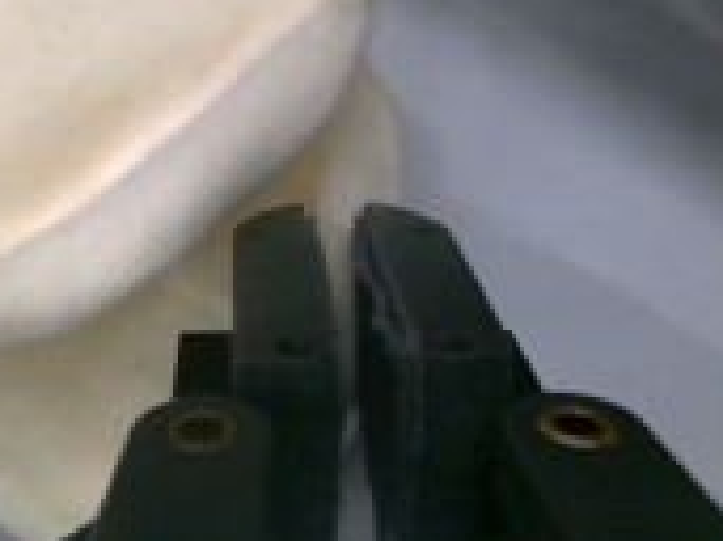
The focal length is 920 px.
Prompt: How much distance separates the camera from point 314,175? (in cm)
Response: Along the camera's viewing axis, point 314,175 is 10.7 centimetres out.

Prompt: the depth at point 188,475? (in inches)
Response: The camera is separated from point 188,475 by 2.4 inches.

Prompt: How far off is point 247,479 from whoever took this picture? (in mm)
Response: The estimated depth of point 247,479 from the camera is 60 millimetres.

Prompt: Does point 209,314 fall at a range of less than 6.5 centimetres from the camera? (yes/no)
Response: no

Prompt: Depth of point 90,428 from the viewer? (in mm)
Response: Measured from the camera, point 90,428 is 97 millimetres away.

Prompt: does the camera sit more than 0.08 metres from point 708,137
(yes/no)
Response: yes

